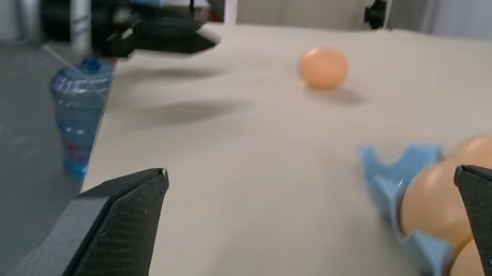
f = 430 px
- Range to the egg at (325, 65)? Use cm. No need to be exact. Number only.
= 41
- Not the length, the width: how wide is the egg at (325, 65)? Use cm. No need to be exact. Number only.
= 5
- Estimate the distance that separates the carton at (390, 166) and the egg at (325, 65). Use cm. No need to be exact. Number only.
= 18
- Quick one: depth of the carton at (390, 166)? Use cm. No need to be exact. Number only.
= 26
